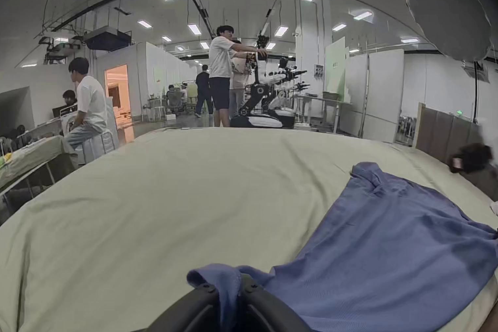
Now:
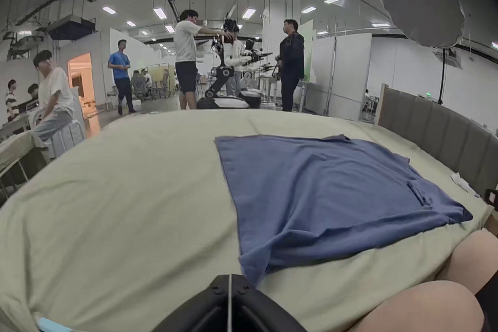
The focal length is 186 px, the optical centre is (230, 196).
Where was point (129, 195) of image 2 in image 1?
[139, 226]
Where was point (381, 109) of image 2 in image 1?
[418, 130]
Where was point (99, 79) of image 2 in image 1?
[135, 91]
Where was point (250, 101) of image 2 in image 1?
[284, 120]
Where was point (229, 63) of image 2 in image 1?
[264, 80]
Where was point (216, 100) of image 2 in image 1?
[250, 118]
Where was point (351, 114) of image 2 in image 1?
[386, 135]
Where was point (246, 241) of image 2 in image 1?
hidden
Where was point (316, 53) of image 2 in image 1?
[349, 72]
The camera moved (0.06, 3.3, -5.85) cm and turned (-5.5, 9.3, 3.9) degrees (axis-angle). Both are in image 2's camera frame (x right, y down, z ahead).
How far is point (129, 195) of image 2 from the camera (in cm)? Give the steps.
Match in image 1: (139, 226)
Lens distortion: too large to triangulate
Depth by eye ≈ 29.5 cm
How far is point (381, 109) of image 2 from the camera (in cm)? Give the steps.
Match in image 1: (418, 130)
Lens distortion: too large to triangulate
Depth by eye ≈ 111.0 cm
